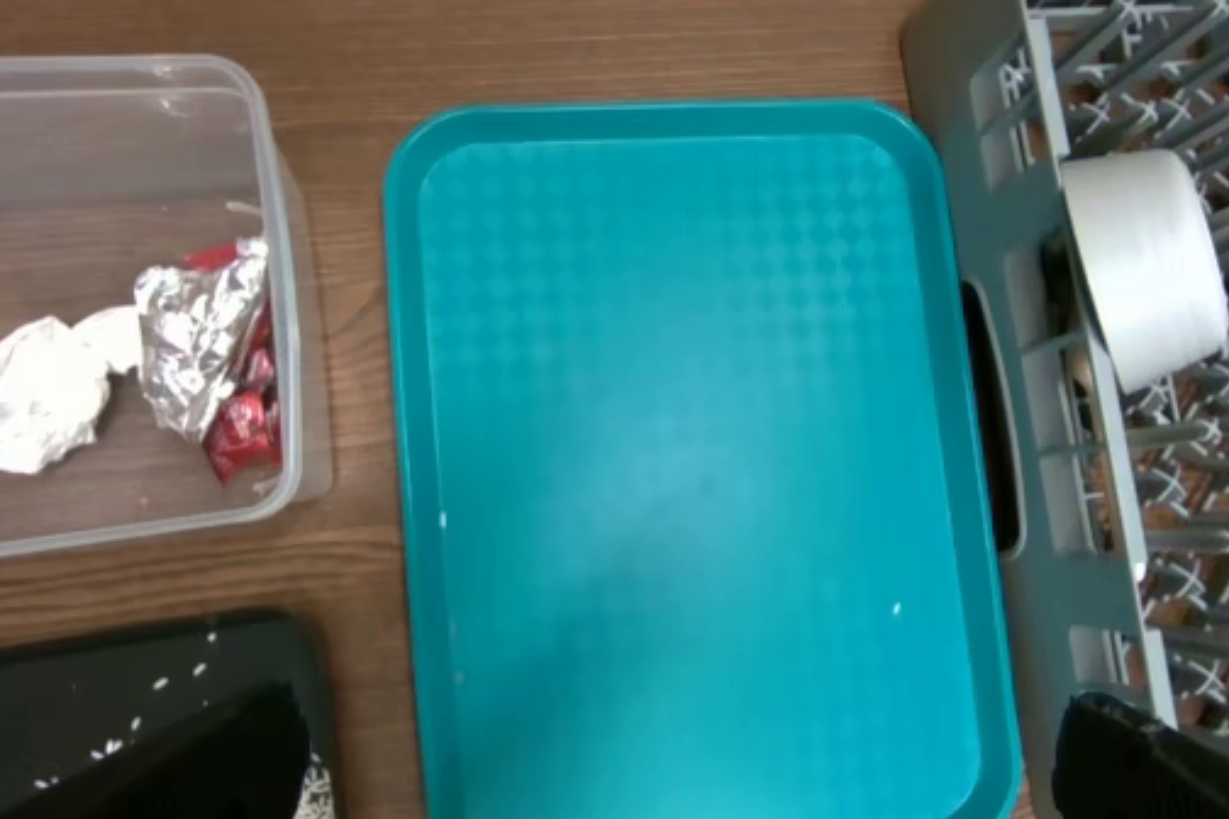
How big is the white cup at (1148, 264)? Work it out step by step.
Physical size ≈ 10.2 cm
Opposite edges: (1118, 153), (1177, 370)
Size in the image = √((1177 - 1118)² + (370 - 153)²) = 225 px
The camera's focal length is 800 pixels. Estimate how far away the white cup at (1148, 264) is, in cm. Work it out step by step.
Depth = focal length · physical size / size in the image = 800 · 10.2 / 225 = 36.3 cm
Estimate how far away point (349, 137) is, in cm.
41.1
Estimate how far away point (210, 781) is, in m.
0.077
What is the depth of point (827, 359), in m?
0.436
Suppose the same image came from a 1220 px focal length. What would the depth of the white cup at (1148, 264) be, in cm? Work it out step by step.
Depth = focal length · physical size / size in the image = 1220 · 10.2 / 225 = 55.3 cm
